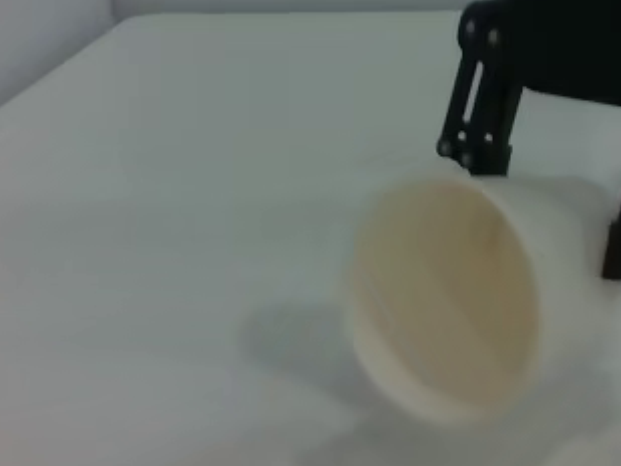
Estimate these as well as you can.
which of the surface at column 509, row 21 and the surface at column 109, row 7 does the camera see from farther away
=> The surface at column 109, row 7
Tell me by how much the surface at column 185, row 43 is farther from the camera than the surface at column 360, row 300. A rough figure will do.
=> 0.46 meters
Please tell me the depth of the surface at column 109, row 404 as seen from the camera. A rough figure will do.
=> 0.45 meters
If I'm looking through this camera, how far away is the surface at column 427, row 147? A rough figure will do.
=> 0.65 meters
